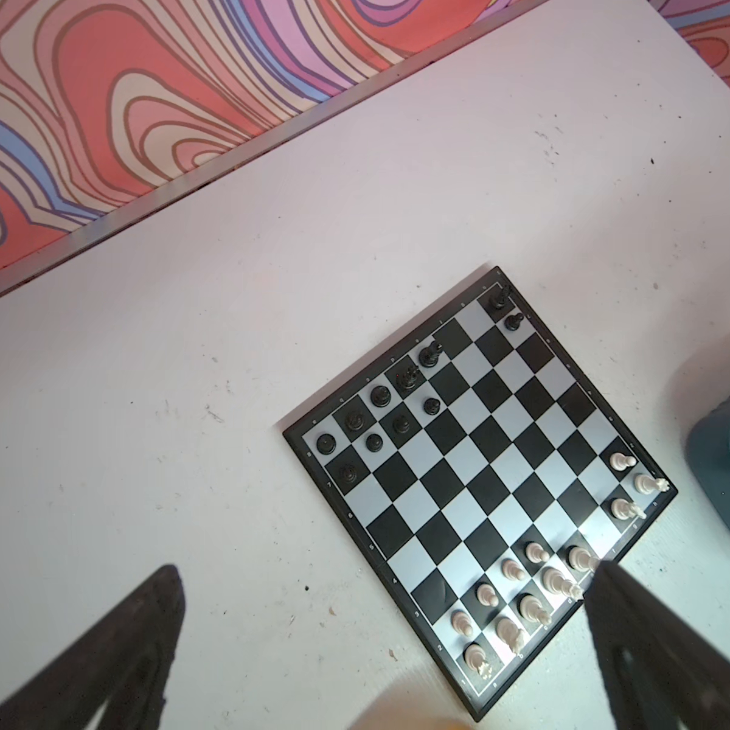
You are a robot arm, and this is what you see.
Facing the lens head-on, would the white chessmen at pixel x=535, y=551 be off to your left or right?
left
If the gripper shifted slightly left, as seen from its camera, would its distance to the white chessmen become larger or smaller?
larger
